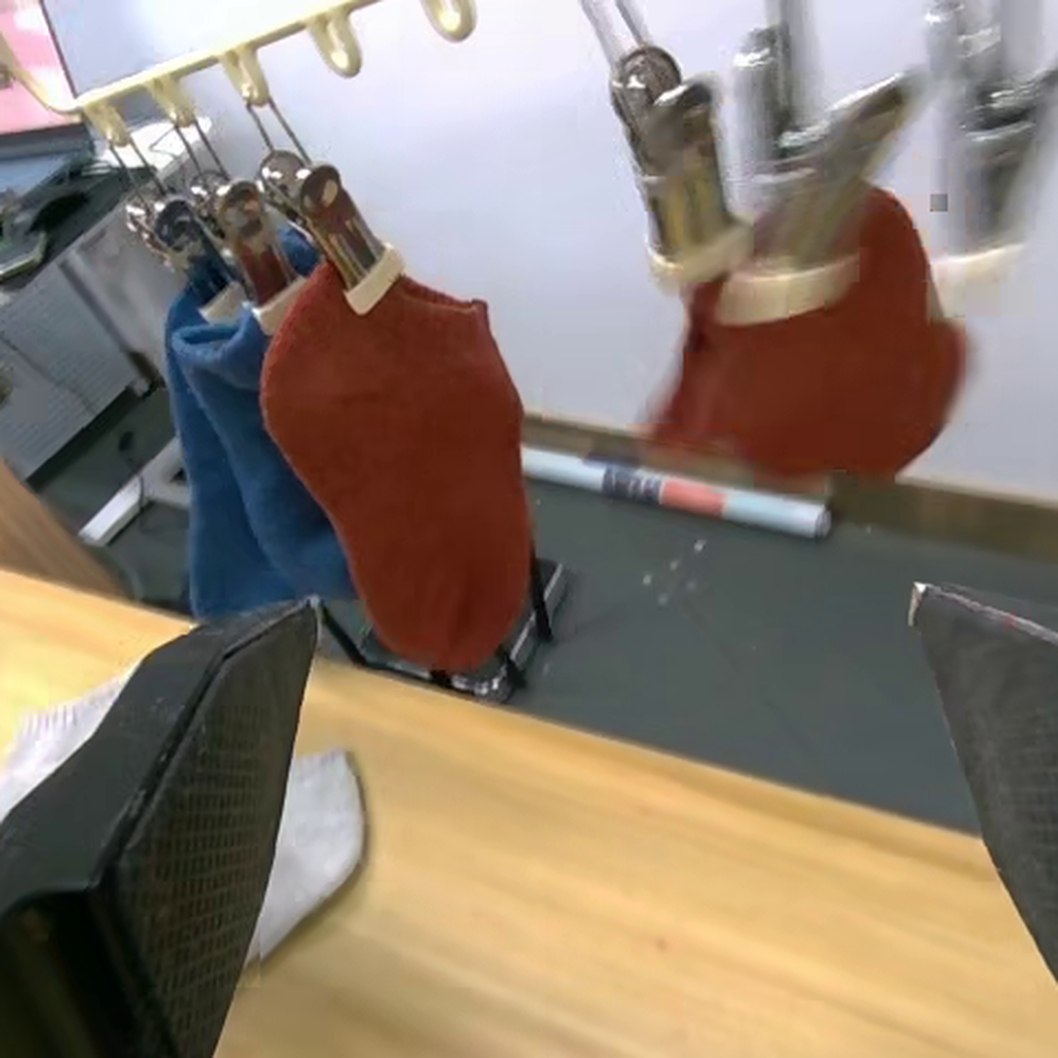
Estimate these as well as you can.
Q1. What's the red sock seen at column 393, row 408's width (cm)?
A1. Looks like 8.1 cm.

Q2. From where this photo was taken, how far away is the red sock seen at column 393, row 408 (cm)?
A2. It's 29.1 cm away.

